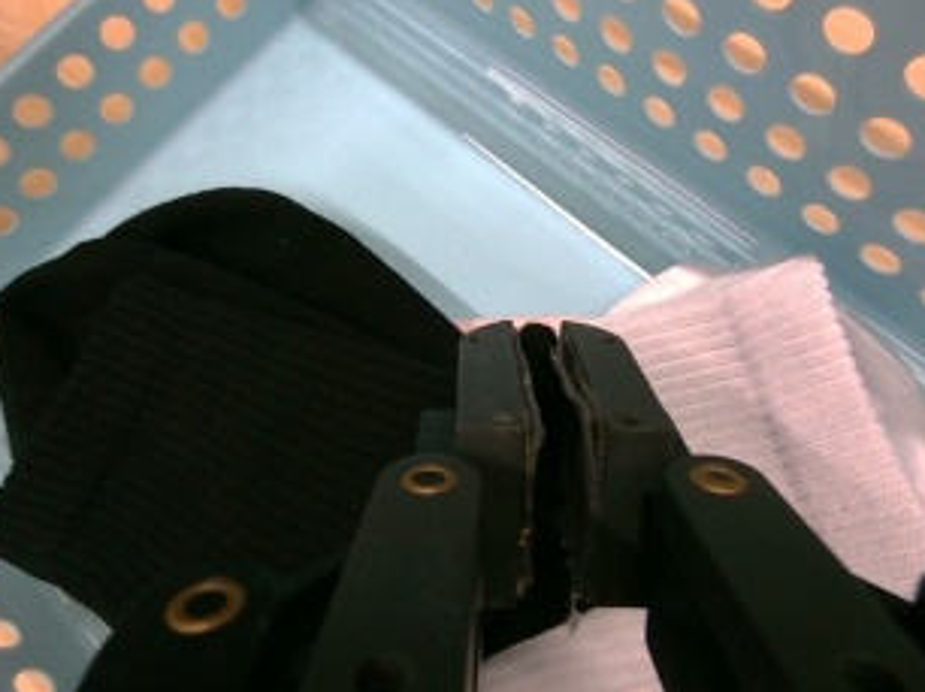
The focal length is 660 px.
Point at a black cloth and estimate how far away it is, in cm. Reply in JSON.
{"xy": [225, 358], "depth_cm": 15.0}
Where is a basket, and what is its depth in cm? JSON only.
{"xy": [557, 131], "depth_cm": 18.3}
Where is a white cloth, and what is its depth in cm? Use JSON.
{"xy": [736, 339], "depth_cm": 13.7}
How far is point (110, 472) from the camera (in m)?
0.149
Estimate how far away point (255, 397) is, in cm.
14.7
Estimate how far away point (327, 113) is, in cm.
19.8
